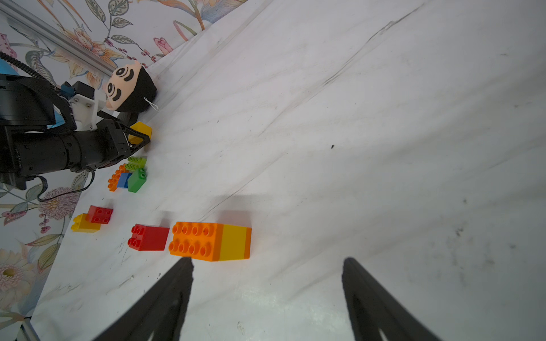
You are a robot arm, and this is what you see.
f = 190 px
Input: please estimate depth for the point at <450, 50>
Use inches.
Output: The camera is 7.0 inches from the point at <450, 50>.
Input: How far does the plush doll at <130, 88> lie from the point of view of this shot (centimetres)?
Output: The depth is 44.2 centimetres.
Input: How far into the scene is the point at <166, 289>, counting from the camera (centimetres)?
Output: That's 7.5 centimetres.
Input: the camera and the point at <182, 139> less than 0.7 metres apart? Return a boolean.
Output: true
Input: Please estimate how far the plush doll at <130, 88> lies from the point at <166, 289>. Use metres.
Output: Just about 0.504 metres.
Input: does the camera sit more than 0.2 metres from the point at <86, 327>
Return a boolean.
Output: true
